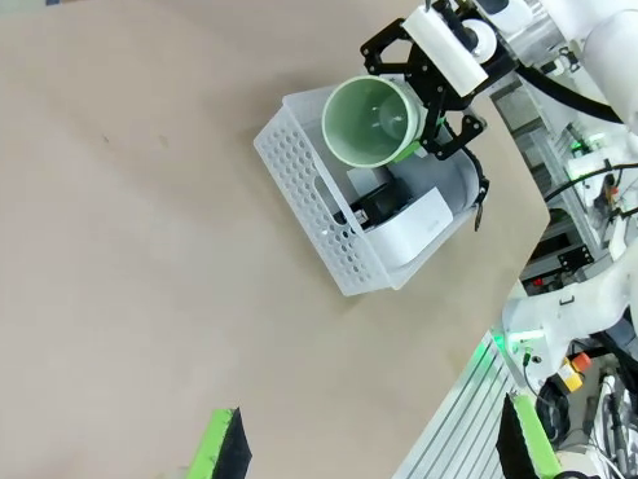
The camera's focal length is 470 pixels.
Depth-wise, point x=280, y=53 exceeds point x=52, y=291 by 26.1 centimetres.
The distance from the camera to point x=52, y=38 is 37.1 centimetres.
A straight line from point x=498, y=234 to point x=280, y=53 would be 48.0 centimetres long.
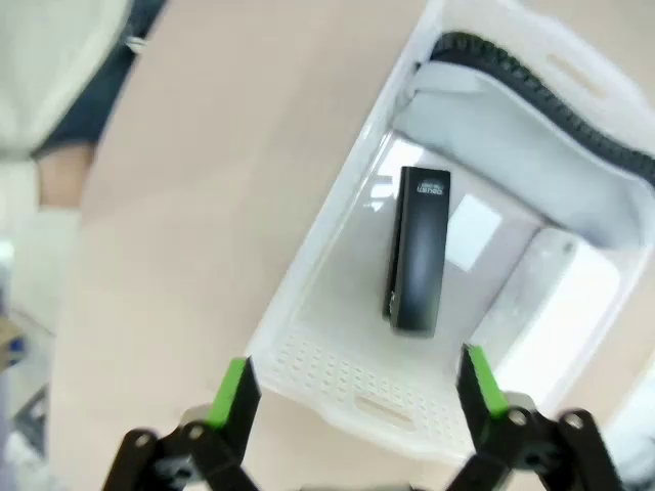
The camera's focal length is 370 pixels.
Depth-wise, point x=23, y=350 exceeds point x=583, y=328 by 124.5 centimetres.
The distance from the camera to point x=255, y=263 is 29.1 centimetres.
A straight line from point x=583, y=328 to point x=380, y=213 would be 17.0 centimetres long.
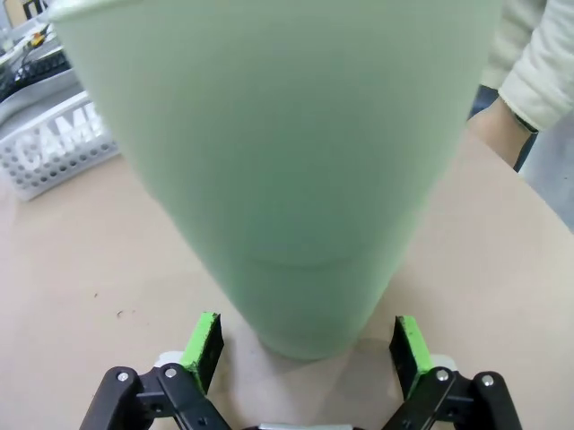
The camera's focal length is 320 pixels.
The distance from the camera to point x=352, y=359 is 14.8 centimetres.
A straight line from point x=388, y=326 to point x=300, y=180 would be 12.5 centimetres long.
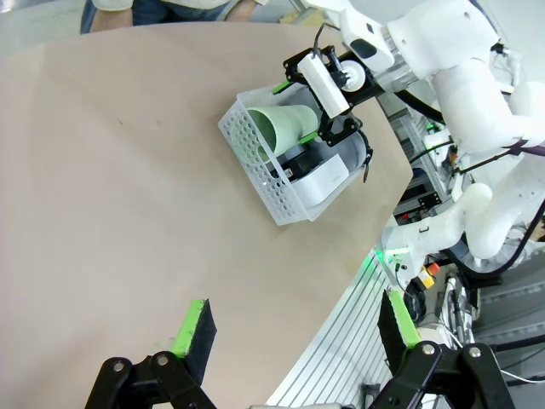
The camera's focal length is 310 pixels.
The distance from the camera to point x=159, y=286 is 34.2 centimetres.
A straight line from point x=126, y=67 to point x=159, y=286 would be 31.6 centimetres long.
